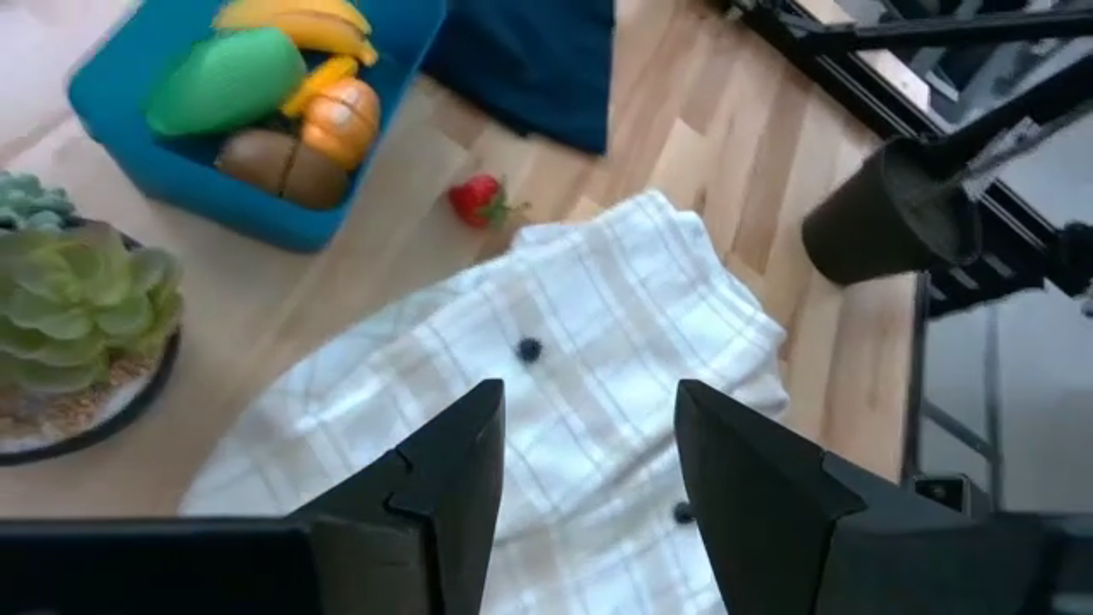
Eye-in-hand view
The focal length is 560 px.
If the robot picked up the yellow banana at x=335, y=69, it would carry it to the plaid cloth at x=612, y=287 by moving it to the right in the frame.
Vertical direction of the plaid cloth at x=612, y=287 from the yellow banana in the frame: down
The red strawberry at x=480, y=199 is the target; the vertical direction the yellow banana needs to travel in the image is down.
